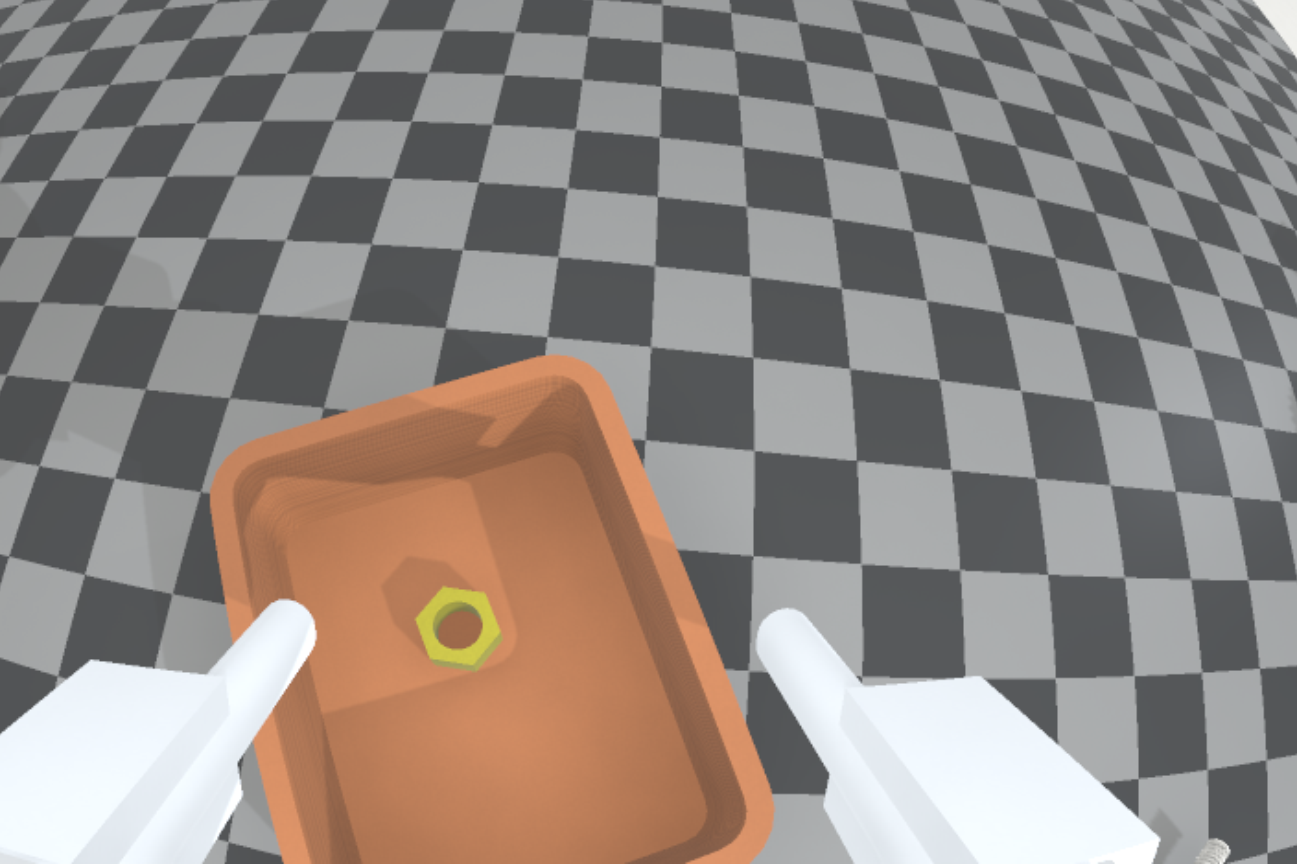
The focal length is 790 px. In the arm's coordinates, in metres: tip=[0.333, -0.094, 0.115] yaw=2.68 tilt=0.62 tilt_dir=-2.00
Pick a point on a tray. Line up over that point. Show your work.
Tray: pixel (572, 671)
Where the gripper would land, going straight down: (540, 684)
Offset right in the picture ≈ 0.008 m
Offset up in the picture ≈ 0.003 m
Picture right, in the arm's axes = (cos(yaw), sin(yaw)) = (cos(2.68), sin(2.68)) = (-0.895, 0.445)
Picture up, in the arm's axes = (-sin(yaw), cos(yaw)) = (-0.445, -0.895)
Move = offset right · picture right + offset up · picture up = 0.008 · (-0.895, 0.445) + 0.003 · (-0.445, -0.895) = (-0.008, 0.001) m
New position = tip + move = (0.333, -0.094) + (-0.008, 0.001) = (0.325, -0.093) m
Length of the move = √((-0.008)² + 0.001²) = 0.008 m
Lined up before the move (within 0.02 m)? 0.008 < 0.02, so yes
